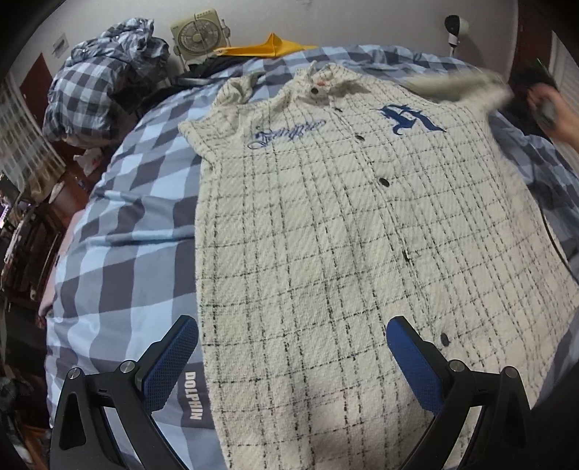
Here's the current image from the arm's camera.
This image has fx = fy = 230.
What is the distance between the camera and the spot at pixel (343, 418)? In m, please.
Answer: 0.143 m
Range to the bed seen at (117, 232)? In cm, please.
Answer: 30.4 cm
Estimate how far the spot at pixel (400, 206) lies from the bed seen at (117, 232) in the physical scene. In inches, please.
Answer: 16.9 in
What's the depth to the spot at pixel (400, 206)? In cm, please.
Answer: 24.2 cm
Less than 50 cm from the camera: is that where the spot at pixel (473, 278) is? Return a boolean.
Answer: true
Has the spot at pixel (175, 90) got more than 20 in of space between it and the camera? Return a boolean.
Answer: true
